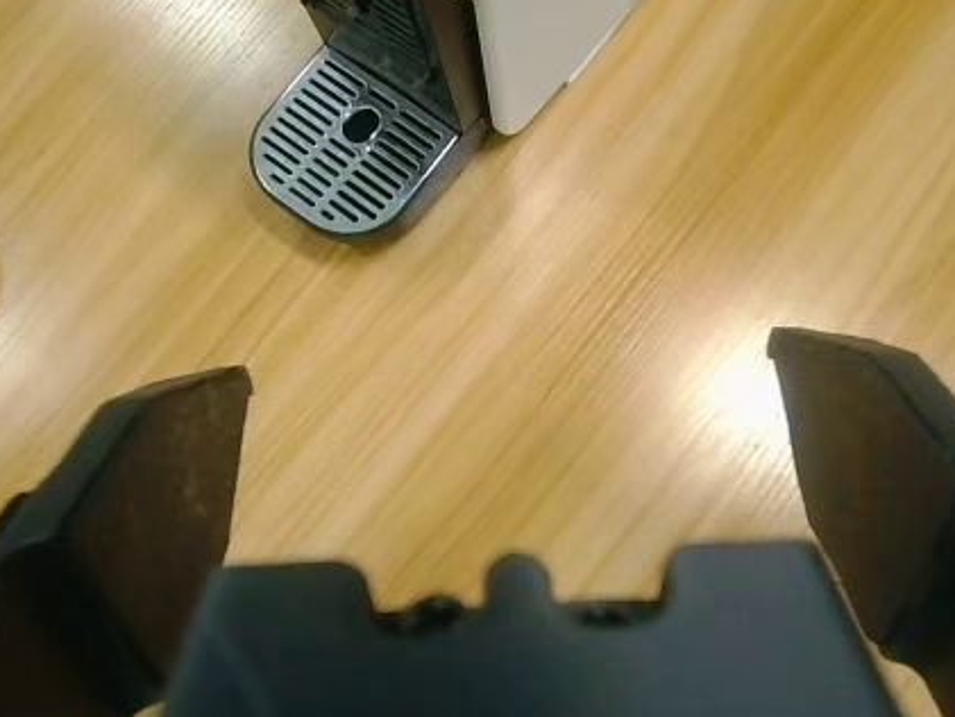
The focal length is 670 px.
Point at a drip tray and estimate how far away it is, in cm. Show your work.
Pixel: (343, 150)
Endpoints: (274, 104), (415, 199)
Apparent size = sqrt((415 - 274)**2 + (199 - 104)**2) = 170 px
Physical size ~ 8.3 cm
Depth = focal length * physical size / apparent size = 670 * 8.3 / 170 = 32.7 cm
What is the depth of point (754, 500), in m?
0.296
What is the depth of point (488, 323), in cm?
31.7
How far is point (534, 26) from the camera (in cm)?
27.5
